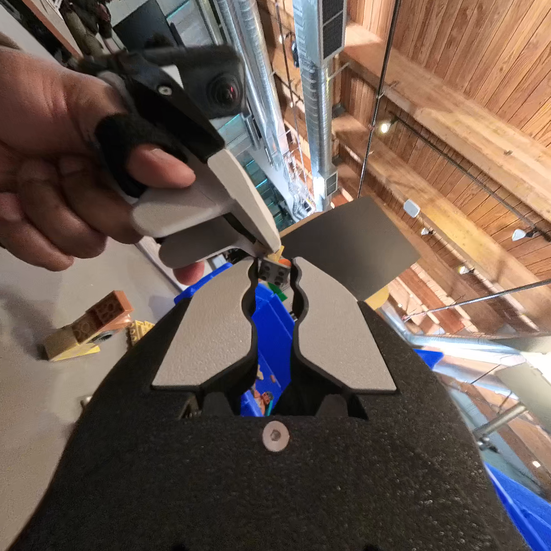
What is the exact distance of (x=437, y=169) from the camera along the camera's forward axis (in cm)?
313.9

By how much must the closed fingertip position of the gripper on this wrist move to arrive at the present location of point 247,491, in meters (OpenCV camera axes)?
(-0.005, 0.048, -0.102)

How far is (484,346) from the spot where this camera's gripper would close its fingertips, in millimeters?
4418

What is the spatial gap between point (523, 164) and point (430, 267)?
2480 mm

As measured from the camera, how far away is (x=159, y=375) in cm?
6.5

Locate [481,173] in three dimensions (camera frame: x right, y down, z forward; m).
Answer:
(2.372, -1.177, 2.660)

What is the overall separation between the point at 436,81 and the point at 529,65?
78.0cm

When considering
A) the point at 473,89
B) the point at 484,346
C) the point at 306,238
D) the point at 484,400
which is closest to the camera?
the point at 306,238

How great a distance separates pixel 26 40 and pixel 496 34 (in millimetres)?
3029

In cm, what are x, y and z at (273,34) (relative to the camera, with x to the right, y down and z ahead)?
(-2.9, -437.4, 418.7)

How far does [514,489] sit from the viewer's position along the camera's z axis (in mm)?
319

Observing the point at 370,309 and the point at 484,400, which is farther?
the point at 484,400

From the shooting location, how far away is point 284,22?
12.133 ft

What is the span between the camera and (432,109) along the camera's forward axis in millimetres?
2334

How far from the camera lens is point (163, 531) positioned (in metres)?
0.038

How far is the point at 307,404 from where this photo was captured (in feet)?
0.354

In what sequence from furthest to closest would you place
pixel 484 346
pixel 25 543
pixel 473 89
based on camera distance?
pixel 484 346
pixel 473 89
pixel 25 543

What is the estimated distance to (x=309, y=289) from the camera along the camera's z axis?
101mm

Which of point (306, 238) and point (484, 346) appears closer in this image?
point (306, 238)

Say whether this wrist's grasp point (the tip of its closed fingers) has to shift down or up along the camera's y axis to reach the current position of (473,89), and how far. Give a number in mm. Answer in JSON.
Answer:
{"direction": "up", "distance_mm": 1766}

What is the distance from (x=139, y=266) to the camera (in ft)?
1.009

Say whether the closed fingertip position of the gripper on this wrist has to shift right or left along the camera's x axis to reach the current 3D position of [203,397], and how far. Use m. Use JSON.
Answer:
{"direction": "left", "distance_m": 0.019}

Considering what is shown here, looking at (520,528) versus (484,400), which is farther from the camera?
(484,400)

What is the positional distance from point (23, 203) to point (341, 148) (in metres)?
5.611

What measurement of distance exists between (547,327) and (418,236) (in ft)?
7.255

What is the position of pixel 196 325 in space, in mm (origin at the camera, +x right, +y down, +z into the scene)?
(-28, 18, 81)
